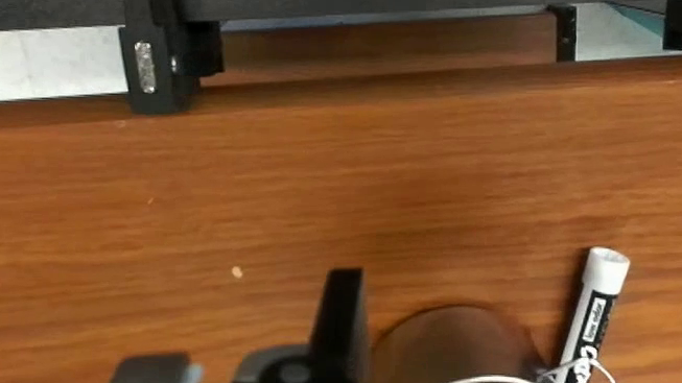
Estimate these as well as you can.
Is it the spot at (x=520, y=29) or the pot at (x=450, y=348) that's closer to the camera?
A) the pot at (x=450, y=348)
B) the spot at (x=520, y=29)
A)
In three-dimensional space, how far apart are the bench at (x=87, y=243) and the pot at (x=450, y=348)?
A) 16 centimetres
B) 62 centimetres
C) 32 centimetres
A)
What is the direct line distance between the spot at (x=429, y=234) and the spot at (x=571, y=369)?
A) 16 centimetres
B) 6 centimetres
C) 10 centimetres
C)
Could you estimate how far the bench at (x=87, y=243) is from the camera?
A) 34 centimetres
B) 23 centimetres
A)
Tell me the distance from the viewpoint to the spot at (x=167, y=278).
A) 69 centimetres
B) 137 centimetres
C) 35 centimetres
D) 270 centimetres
C)
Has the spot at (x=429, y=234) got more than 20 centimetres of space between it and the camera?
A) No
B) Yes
B)
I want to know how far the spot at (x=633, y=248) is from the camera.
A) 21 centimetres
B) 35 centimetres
B)
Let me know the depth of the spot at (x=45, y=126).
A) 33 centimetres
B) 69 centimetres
A)
